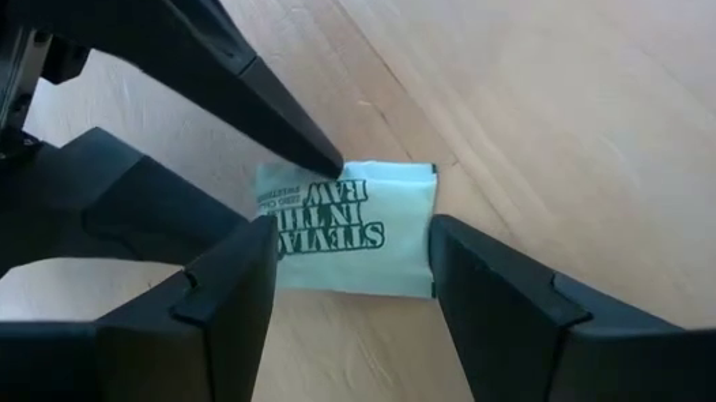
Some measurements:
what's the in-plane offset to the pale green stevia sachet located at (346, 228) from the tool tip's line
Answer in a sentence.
Go 0.3cm left and 0.4cm up.

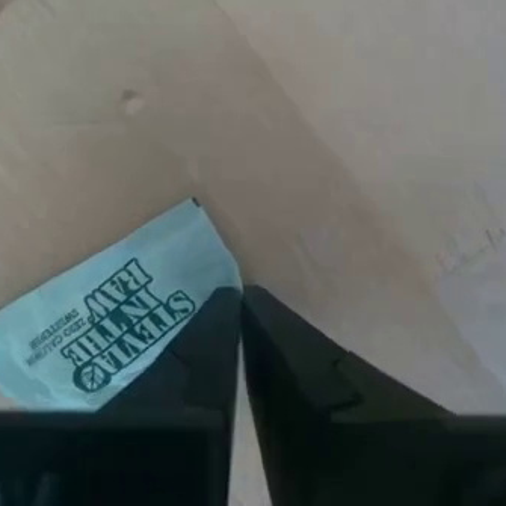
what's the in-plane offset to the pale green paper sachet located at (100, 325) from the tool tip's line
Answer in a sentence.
Go 3.2cm left and 0.1cm down.

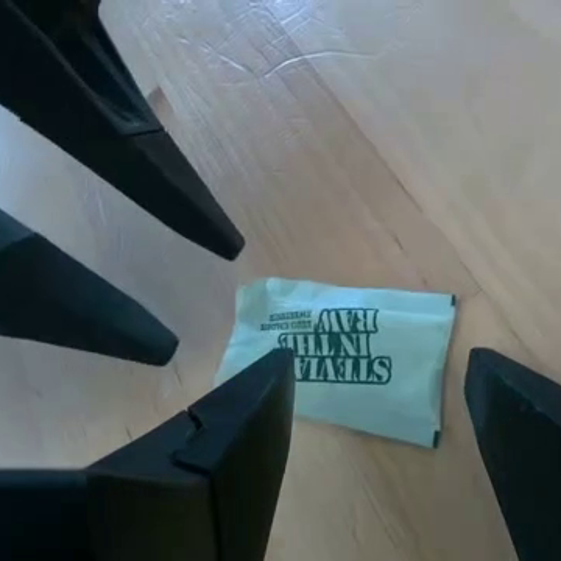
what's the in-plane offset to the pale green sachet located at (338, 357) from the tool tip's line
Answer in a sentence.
Go 1.0cm left and 0.0cm up.

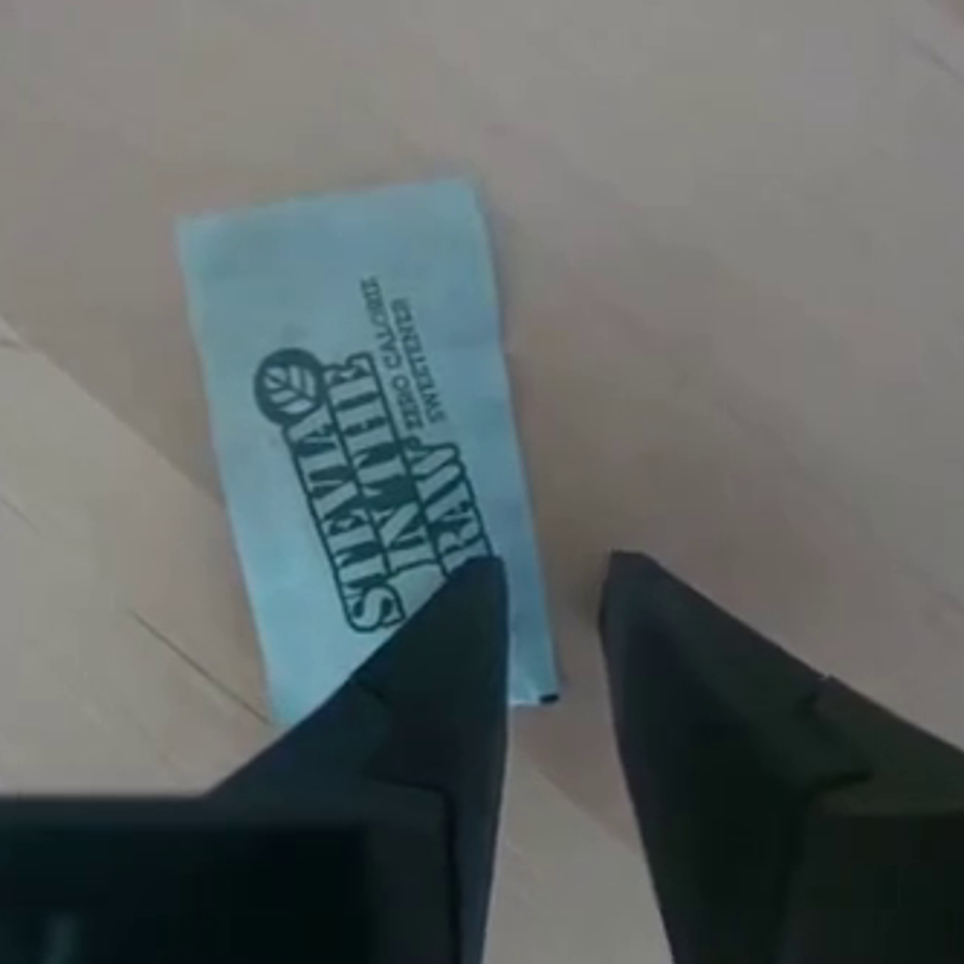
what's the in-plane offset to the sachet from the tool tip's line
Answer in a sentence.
Go 2.1cm left and 2.3cm up.

